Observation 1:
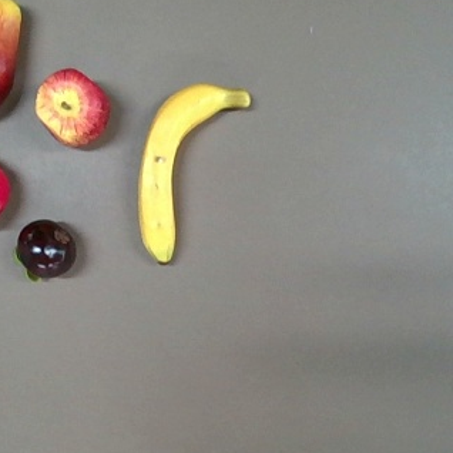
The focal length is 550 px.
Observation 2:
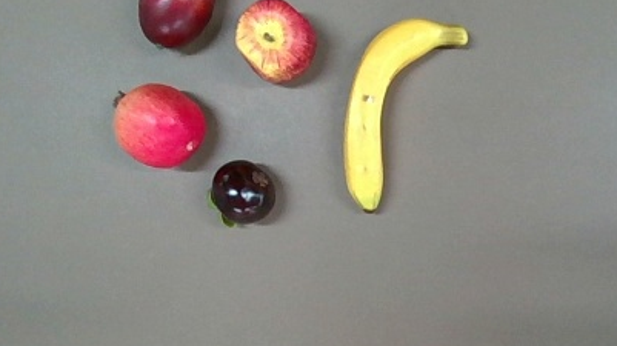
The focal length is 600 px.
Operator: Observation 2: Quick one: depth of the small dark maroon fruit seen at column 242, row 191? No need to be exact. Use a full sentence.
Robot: Seen from the camera, the small dark maroon fruit seen at column 242, row 191 lies at a depth of 552 mm.
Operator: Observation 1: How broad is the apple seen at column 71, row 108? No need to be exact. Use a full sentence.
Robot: Measured across, the apple seen at column 71, row 108 comes to 70 mm.
